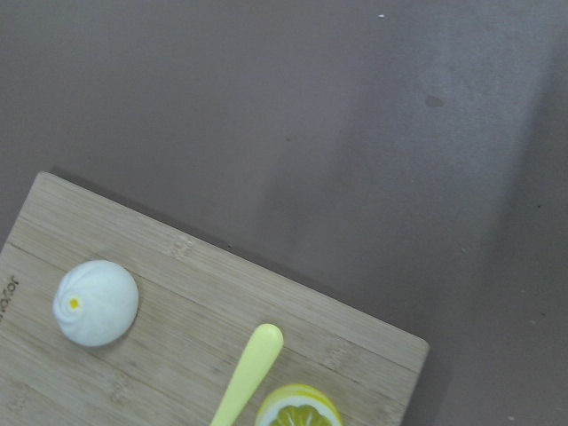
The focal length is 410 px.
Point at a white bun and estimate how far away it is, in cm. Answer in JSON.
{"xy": [94, 302], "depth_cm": 27.7}
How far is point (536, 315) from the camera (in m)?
0.276
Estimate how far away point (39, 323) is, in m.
0.316
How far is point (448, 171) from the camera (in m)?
0.300
